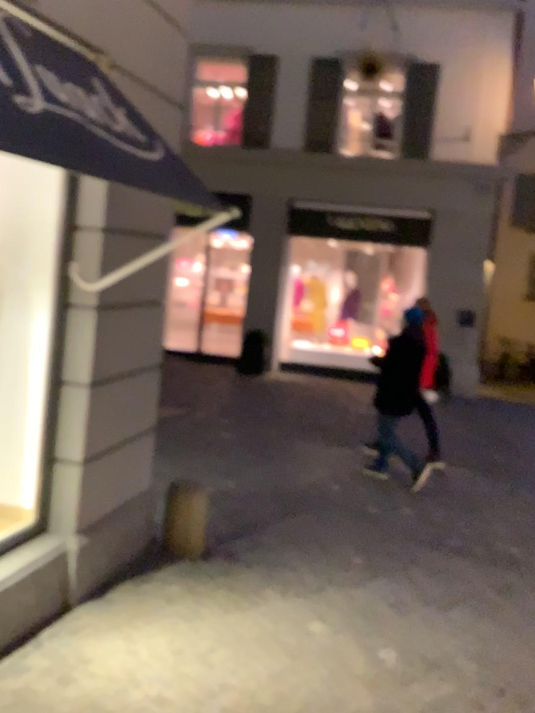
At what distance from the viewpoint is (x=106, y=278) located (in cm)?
426

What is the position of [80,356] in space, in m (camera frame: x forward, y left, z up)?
(4.13, 0.95, 0.00)

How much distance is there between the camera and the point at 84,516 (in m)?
4.42

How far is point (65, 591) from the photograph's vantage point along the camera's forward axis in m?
4.19

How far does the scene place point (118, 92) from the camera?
3.73 meters

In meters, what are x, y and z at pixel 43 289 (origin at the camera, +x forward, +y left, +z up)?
(4.19, 1.17, 0.35)

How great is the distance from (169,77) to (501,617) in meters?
3.55

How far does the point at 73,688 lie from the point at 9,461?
4.30 feet

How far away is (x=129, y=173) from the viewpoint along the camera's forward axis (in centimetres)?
271

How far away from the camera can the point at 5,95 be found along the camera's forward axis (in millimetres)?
2341

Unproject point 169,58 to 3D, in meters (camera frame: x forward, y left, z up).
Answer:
(4.36, 0.54, 1.65)

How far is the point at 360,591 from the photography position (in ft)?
15.8

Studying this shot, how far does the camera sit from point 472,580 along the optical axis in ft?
16.5

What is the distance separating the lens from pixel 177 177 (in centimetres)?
311

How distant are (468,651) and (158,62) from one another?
3482 mm
